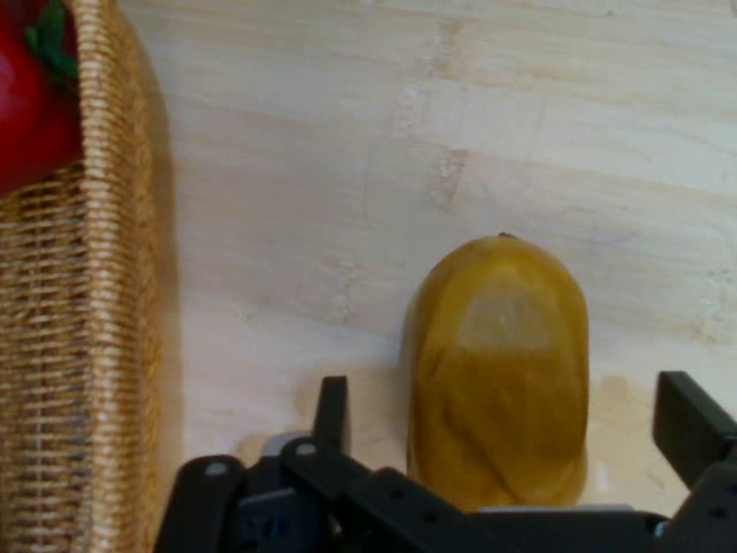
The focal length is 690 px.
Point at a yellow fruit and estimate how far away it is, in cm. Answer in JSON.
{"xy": [498, 328], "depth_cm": 18.6}
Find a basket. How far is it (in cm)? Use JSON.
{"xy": [77, 282], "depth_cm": 26.2}
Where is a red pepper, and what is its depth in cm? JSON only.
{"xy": [39, 103], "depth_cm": 21.9}
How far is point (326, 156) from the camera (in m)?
0.258
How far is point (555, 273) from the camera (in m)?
0.192
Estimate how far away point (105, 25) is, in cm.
19.7
